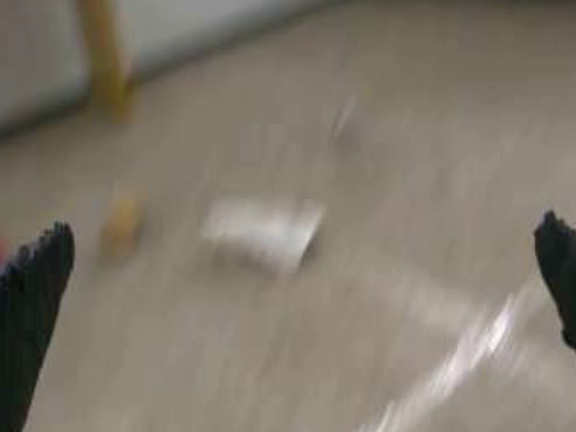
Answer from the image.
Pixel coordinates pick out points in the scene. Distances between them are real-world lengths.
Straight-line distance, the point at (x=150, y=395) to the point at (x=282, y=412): 24.5 cm.
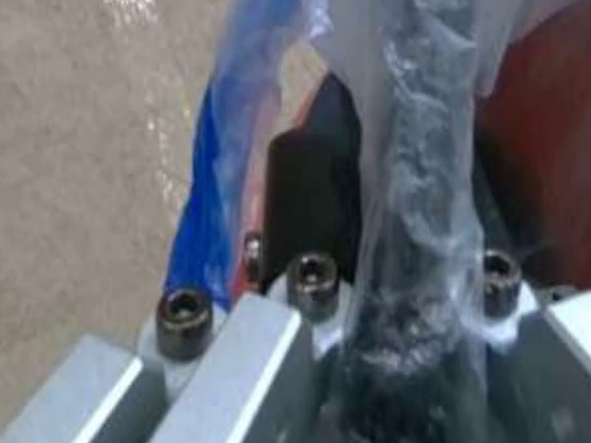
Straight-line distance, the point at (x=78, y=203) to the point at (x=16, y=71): 9.1 cm.
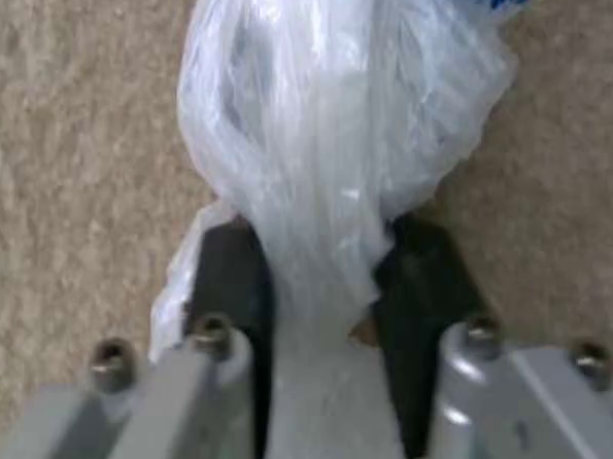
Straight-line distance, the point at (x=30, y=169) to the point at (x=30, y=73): 2.1 cm.
